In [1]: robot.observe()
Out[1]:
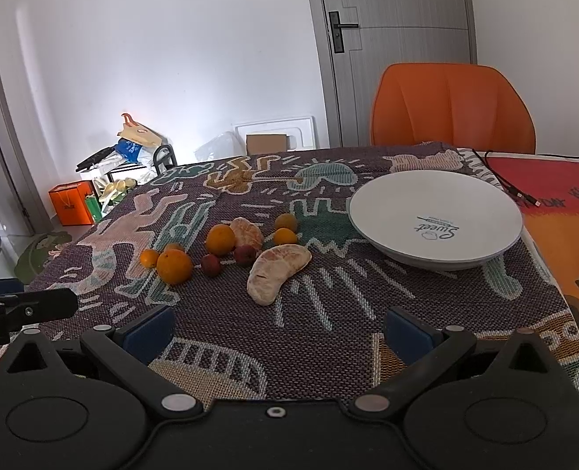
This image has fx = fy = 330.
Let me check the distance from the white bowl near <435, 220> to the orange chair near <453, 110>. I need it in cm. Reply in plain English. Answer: They're about 59.9 cm apart.
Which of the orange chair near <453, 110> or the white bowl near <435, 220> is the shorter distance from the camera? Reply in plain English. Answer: The nearer one is the white bowl.
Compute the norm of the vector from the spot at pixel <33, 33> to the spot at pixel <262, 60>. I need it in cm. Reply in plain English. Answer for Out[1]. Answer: Somewhere around 192.8 cm.
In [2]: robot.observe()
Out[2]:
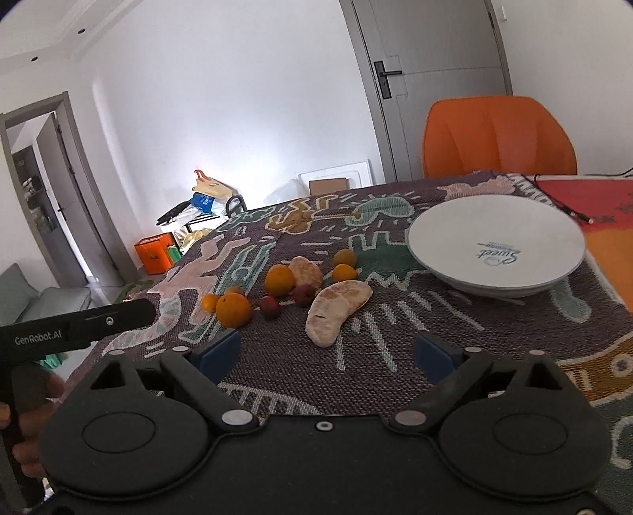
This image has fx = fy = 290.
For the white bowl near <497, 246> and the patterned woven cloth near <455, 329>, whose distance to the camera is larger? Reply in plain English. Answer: That's the white bowl.
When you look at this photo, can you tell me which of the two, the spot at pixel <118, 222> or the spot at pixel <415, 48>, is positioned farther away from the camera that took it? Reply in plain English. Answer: The spot at pixel <118, 222> is further.
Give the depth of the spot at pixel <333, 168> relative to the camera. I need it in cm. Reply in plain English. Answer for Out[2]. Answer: Around 180.8 cm.
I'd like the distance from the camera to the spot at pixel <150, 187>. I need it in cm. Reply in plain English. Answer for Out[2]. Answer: 218.4 cm, roughly.
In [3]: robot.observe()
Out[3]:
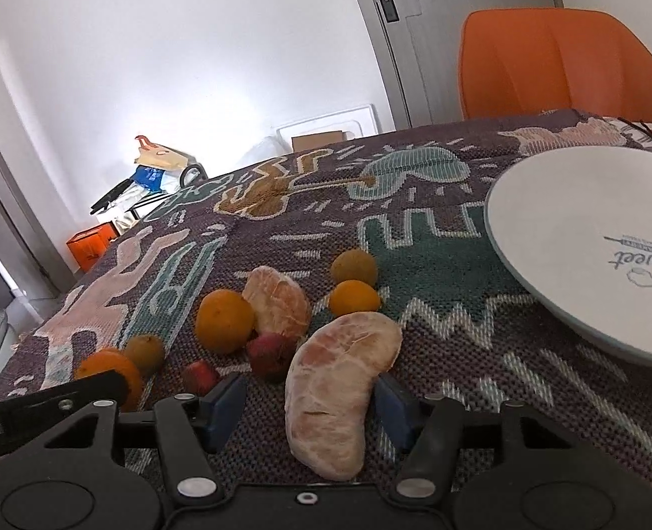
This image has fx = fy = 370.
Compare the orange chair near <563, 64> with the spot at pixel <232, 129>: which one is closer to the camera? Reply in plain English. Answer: The orange chair near <563, 64>.
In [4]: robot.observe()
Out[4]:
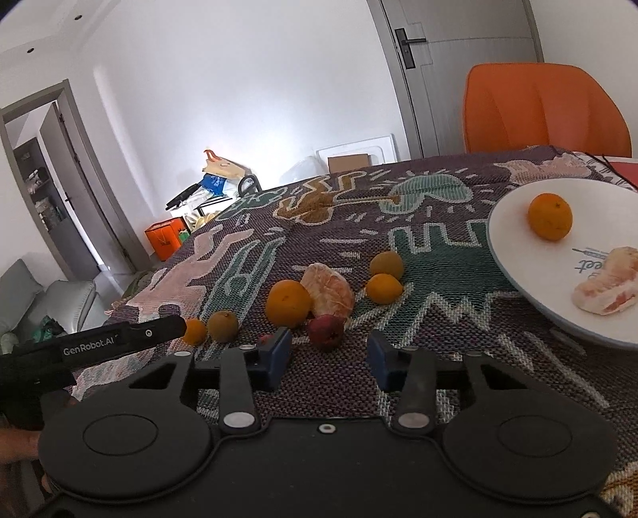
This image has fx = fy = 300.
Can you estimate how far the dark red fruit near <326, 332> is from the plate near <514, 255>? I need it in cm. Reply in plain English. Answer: About 14.6 cm apart.
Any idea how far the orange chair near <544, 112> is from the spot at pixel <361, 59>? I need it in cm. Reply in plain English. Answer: About 113.8 cm.
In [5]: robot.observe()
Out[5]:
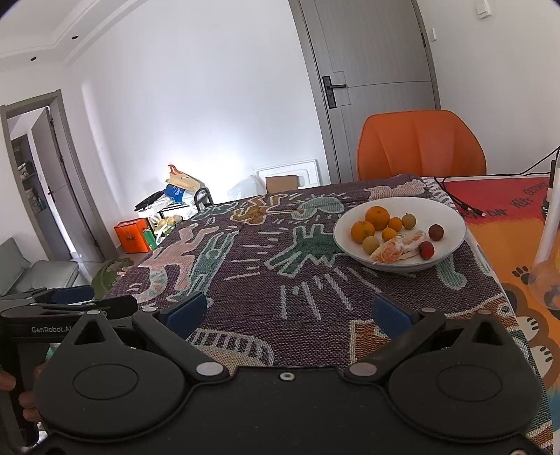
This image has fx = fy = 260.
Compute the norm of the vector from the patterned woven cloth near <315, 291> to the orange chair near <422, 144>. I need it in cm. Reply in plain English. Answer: That's roughly 76.3 cm.
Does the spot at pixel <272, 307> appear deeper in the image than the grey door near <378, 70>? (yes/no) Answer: no
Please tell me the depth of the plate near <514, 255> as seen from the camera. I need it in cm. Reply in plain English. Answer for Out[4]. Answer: The depth is 18.4 cm.
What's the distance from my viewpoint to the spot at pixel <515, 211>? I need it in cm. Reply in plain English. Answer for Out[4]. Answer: Estimated at 21.7 cm.
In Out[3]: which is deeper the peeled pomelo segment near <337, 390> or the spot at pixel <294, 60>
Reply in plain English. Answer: Looks like the spot at pixel <294, 60>.
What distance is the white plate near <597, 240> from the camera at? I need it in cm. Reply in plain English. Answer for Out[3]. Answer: It's 19.2 cm away.
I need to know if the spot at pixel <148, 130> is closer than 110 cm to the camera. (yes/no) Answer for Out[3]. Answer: no
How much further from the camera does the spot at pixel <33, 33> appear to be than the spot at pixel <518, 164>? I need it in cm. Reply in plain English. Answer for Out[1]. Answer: Roughly 108.7 cm farther from the camera.
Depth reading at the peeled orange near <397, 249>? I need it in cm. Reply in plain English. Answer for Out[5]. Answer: About 31.5 cm from the camera.
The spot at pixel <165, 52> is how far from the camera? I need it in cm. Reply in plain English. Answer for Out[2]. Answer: 153.4 cm, roughly.
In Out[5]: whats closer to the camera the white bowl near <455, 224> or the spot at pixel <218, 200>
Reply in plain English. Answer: Going with the white bowl near <455, 224>.
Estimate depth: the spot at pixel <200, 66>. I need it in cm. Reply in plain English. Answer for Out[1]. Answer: Roughly 171.8 cm from the viewpoint.
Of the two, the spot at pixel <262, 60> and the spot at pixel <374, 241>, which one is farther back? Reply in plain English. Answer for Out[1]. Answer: It would be the spot at pixel <262, 60>.
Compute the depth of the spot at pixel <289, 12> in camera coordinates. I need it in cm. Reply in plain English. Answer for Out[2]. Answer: Around 130.9 cm.
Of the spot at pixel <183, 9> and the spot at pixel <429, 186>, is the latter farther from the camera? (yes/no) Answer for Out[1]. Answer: no
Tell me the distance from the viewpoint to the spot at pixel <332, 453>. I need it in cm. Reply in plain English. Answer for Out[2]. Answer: 4.7 cm, roughly.
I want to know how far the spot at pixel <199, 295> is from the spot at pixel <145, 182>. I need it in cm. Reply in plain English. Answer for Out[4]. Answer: I'd say 250.3 cm.
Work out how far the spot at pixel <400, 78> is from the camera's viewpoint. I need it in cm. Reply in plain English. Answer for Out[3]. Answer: Around 146.3 cm.
